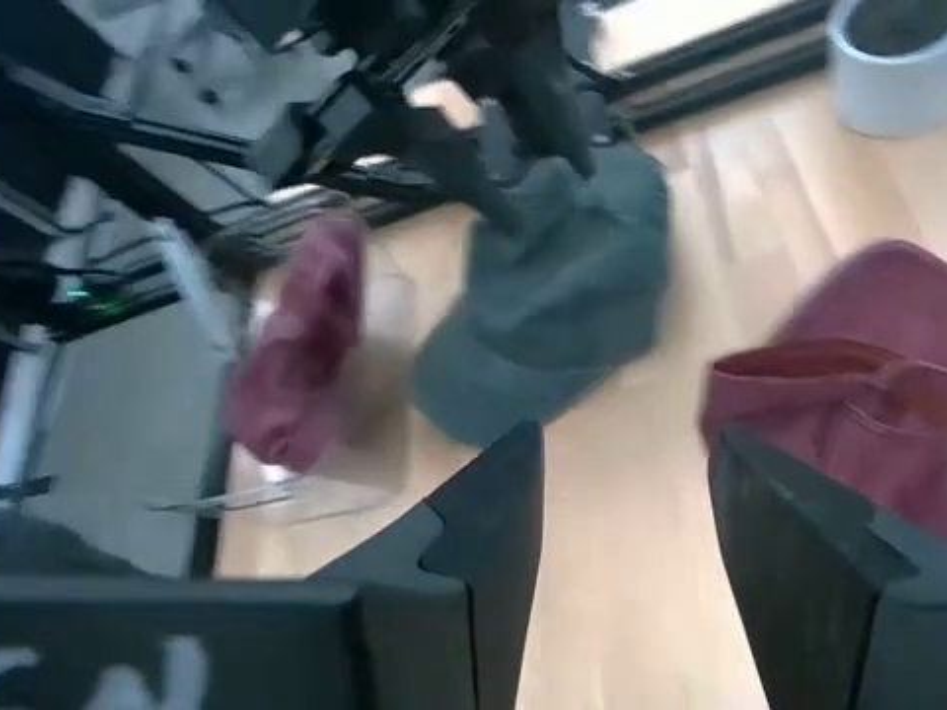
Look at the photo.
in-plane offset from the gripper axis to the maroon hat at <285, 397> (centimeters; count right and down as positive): [-20.7, 12.7]
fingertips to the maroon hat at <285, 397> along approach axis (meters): 0.311
